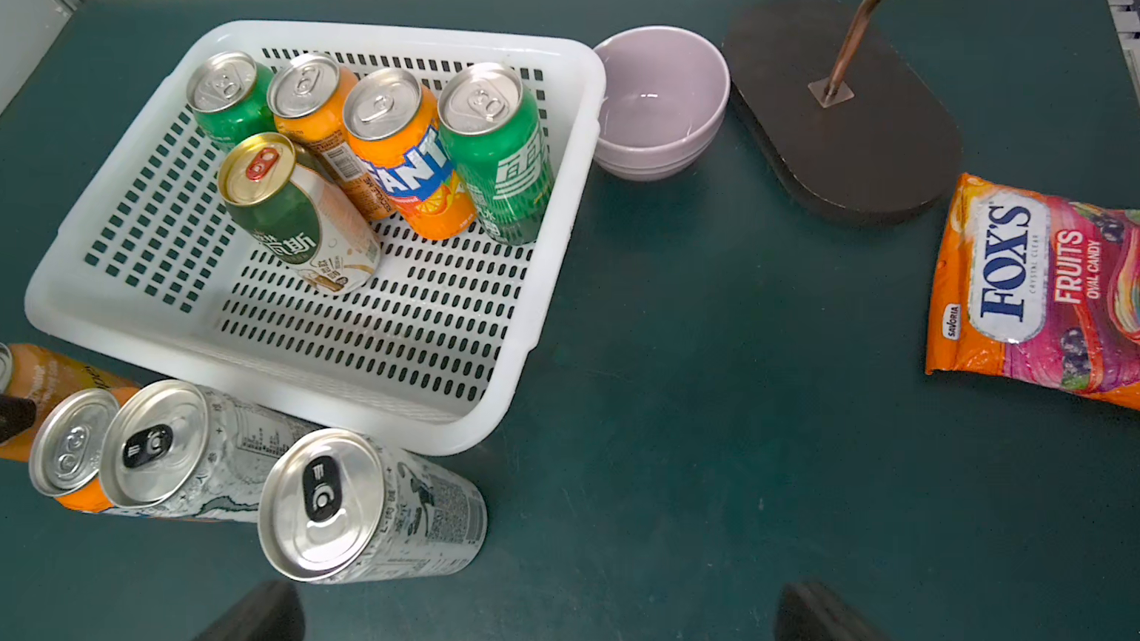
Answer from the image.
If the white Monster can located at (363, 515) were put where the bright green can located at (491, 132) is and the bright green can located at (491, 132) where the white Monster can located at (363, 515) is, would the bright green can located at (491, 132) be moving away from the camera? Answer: no
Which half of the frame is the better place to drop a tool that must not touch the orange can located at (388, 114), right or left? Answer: right
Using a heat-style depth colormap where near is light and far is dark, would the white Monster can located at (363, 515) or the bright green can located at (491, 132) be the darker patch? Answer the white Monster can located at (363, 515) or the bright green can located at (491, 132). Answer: the bright green can
